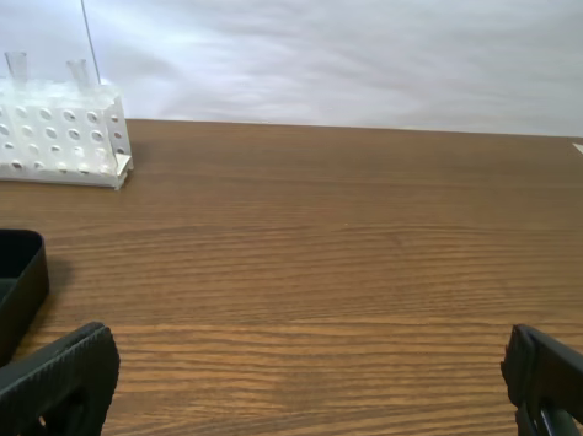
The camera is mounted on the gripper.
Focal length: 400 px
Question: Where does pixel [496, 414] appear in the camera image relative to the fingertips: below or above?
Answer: below

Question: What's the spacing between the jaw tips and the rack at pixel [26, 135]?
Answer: 0.424 m

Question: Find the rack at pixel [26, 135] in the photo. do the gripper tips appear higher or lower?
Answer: lower

